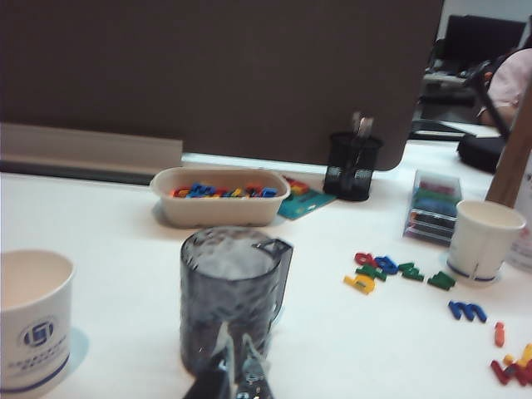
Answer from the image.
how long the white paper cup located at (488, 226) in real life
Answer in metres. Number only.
0.097
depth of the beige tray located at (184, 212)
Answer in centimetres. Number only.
48.3
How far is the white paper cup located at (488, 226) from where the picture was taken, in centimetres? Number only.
41.0
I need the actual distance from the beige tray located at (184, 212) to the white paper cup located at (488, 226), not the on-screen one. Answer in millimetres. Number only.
353
